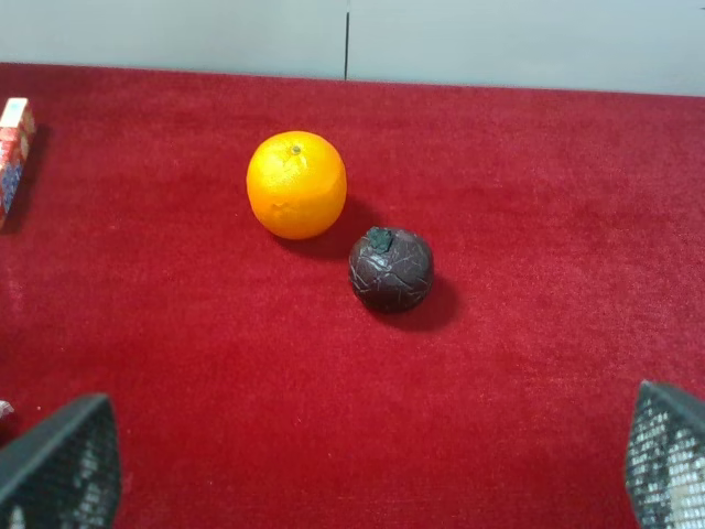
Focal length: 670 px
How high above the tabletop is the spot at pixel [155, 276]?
Measured up from the tabletop, the spot at pixel [155, 276] is at 0 mm.
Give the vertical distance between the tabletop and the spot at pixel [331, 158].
Measured up from the tabletop, the spot at pixel [331, 158] is at 63 mm.
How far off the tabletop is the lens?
The lens's height over the tabletop is 377 mm.
